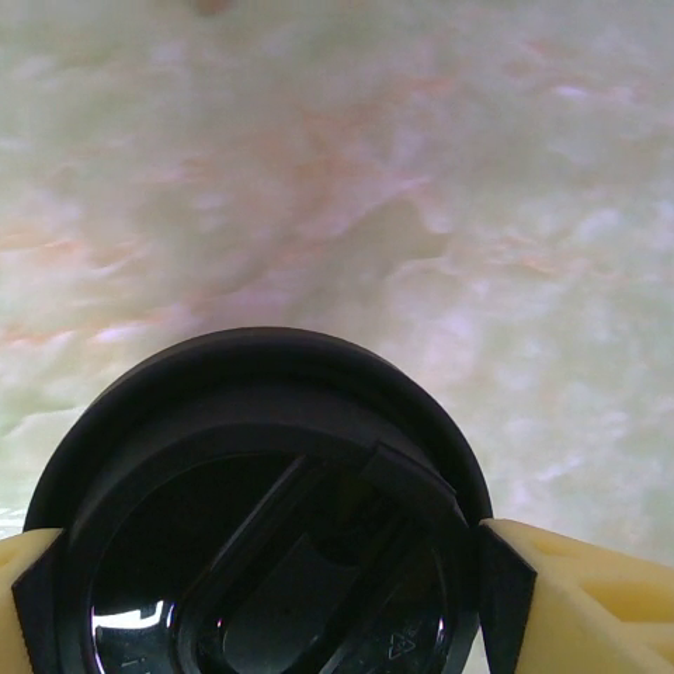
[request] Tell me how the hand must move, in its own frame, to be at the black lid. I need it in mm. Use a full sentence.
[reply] To land the fingertips on the black lid, translate the gripper 1 mm to the left, 11 mm up and 0 mm forward.
